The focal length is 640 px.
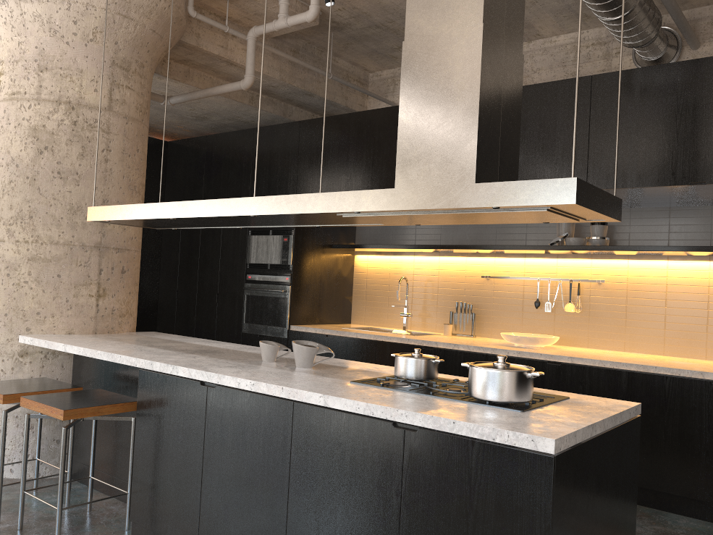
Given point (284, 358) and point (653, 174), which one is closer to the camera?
point (284, 358)

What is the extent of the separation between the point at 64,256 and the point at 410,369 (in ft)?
8.65

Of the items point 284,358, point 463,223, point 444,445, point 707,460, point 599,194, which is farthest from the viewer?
point 707,460

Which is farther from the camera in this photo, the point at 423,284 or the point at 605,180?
the point at 423,284

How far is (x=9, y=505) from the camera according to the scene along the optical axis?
3716 mm

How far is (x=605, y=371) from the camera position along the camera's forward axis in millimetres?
4530

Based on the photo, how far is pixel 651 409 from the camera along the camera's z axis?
433 cm

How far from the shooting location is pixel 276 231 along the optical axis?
21.7 feet

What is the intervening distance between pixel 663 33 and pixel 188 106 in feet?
14.8

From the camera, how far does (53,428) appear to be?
4.26 meters

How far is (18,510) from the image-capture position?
3.65 meters

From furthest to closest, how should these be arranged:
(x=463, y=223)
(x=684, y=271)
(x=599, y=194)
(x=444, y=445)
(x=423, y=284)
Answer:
(x=423, y=284) → (x=684, y=271) → (x=463, y=223) → (x=599, y=194) → (x=444, y=445)

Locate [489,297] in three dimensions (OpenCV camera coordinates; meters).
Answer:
(1.29, 0.29, 6.21)

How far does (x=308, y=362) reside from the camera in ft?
10.7

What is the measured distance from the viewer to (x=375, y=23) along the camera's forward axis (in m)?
5.90

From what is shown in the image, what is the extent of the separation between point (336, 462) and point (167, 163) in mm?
6152

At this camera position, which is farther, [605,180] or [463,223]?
[605,180]

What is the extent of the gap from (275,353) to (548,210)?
5.60ft

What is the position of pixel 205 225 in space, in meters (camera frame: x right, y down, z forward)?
(-0.93, -0.26, 3.95)

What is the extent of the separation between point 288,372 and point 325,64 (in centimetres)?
446

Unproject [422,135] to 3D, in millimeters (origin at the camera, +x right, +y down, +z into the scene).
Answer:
(272, -543, 2650)

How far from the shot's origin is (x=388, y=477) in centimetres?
231

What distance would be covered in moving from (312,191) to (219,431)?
12.4ft
